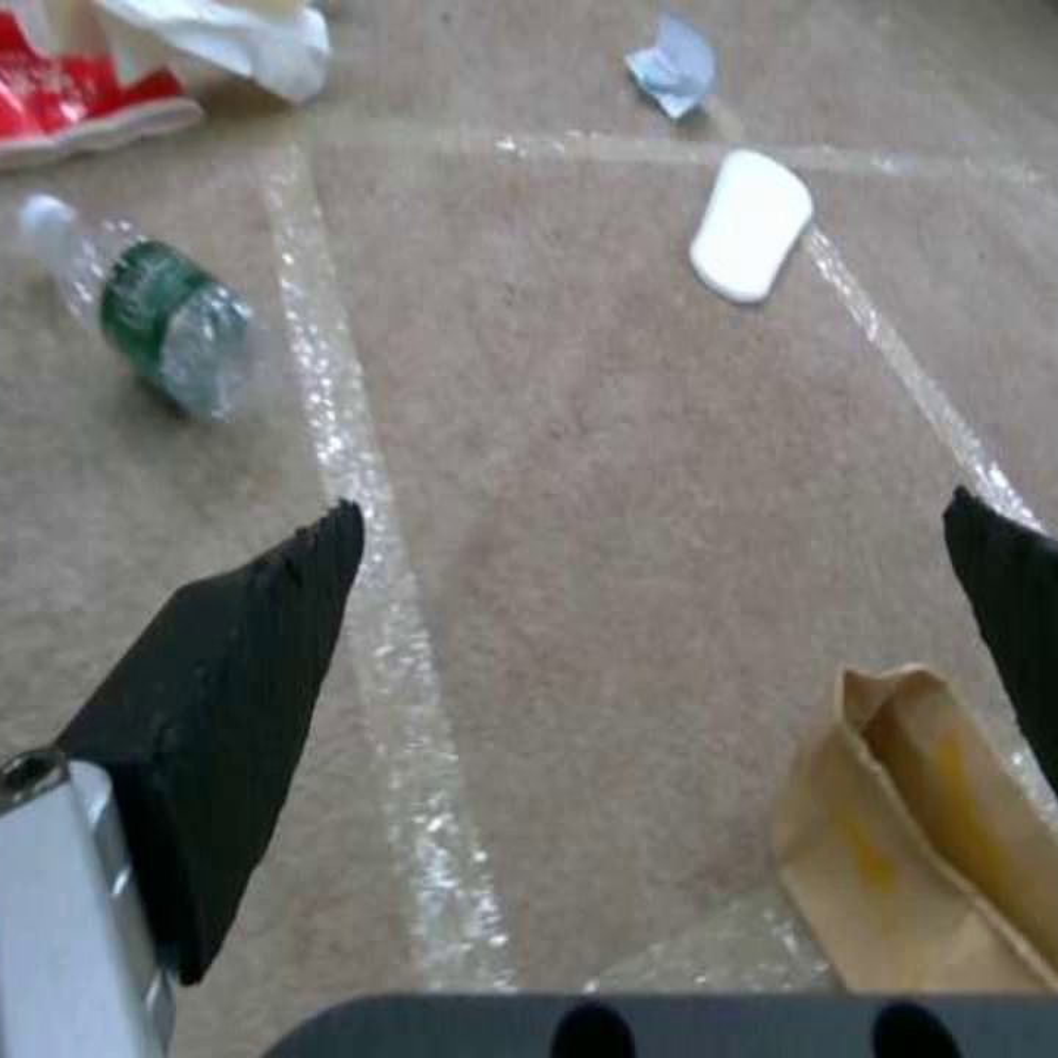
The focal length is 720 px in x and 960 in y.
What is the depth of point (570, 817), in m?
0.374
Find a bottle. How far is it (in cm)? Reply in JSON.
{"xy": [185, 332], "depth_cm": 40.9}
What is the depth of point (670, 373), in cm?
60.1
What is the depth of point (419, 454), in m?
0.479
